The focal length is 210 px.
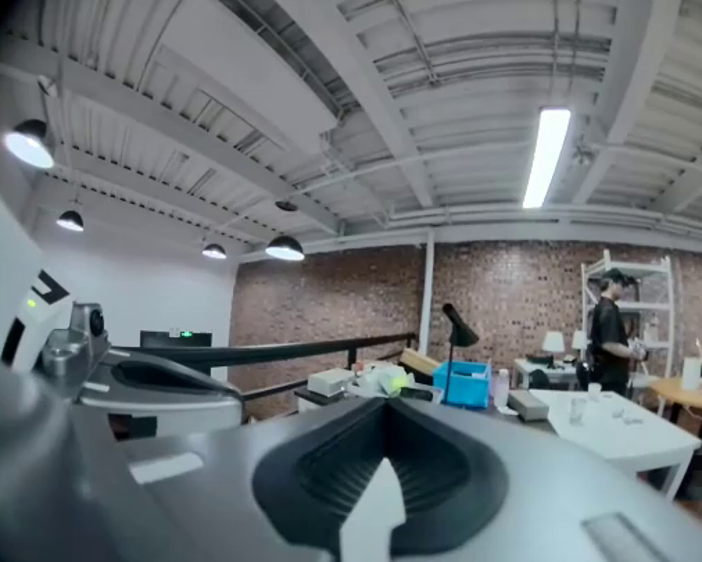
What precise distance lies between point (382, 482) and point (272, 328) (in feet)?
15.523

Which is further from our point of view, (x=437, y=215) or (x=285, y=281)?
(x=285, y=281)

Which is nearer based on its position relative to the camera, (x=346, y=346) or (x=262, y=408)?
(x=346, y=346)

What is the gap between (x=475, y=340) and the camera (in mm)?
781

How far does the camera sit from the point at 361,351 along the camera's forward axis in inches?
130.51

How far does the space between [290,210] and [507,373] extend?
9.260ft

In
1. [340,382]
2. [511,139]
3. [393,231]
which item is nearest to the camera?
[340,382]

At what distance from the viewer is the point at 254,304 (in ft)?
17.384

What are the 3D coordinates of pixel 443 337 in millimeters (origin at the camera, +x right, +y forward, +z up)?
(1263, 2623, -784)

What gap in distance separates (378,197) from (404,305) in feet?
5.376

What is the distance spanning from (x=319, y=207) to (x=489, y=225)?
2743 mm

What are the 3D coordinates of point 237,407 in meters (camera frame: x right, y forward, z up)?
(-0.080, 0.123, -0.084)

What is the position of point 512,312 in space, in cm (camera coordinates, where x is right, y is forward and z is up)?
(206.0, 217.1, -38.9)

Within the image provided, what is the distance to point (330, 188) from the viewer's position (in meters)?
3.079

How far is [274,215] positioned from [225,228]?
175.4 cm

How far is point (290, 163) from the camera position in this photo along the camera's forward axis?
2.560 metres

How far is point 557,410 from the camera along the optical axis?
555 mm

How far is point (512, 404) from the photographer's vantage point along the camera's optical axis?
710mm

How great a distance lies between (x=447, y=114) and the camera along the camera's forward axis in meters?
1.506

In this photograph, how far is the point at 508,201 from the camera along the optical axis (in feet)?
7.896

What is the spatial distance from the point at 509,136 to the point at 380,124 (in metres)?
1.274

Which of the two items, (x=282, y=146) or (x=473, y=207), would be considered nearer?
(x=282, y=146)

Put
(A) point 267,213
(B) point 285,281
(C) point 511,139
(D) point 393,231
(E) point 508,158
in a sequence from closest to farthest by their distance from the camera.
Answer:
(C) point 511,139 < (E) point 508,158 < (D) point 393,231 < (A) point 267,213 < (B) point 285,281
